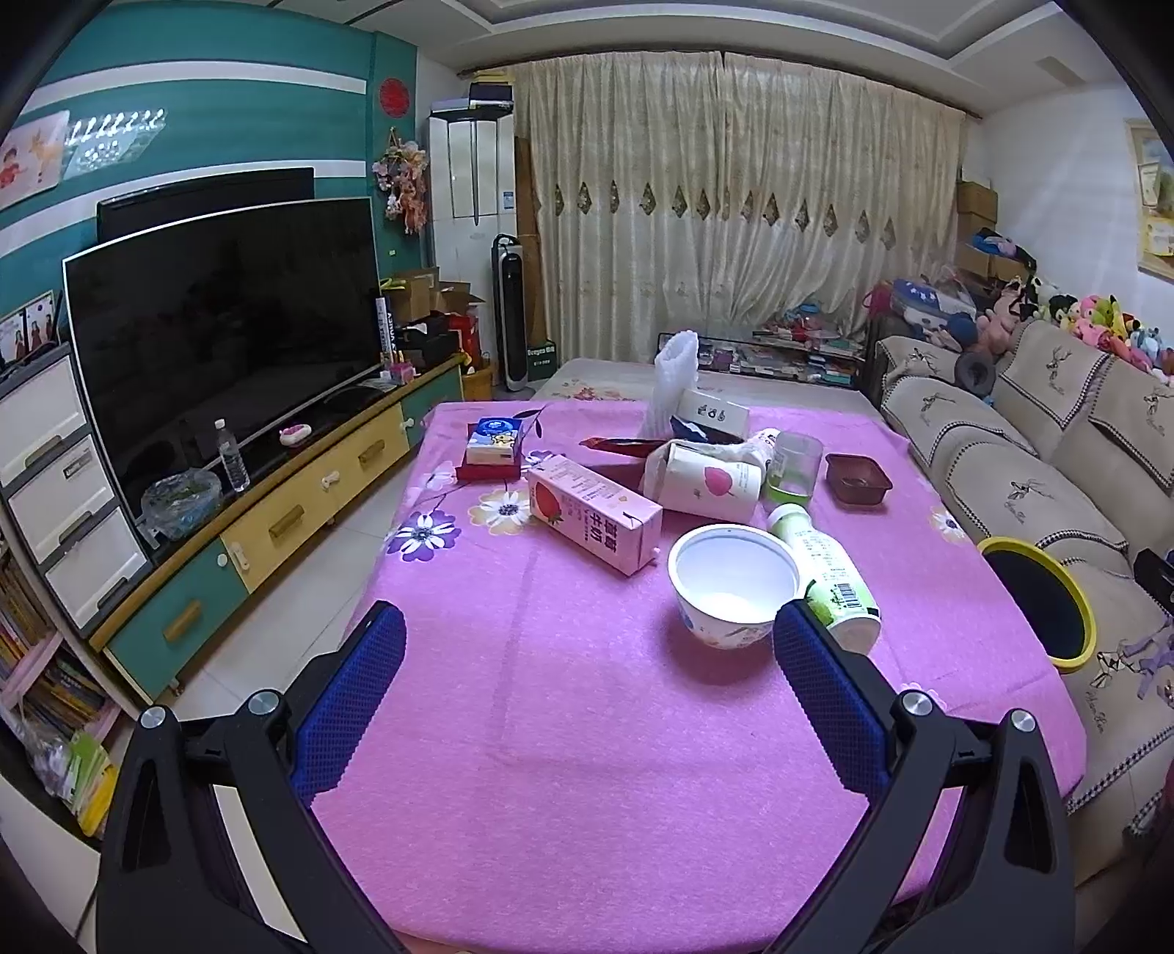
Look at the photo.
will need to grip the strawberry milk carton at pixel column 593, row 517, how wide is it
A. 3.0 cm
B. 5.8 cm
B
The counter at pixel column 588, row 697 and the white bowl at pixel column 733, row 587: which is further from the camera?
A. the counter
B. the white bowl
B
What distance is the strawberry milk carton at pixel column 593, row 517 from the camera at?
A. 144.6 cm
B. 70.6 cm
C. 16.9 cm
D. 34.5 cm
D
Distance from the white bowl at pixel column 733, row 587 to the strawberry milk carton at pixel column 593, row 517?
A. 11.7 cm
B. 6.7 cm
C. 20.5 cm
A
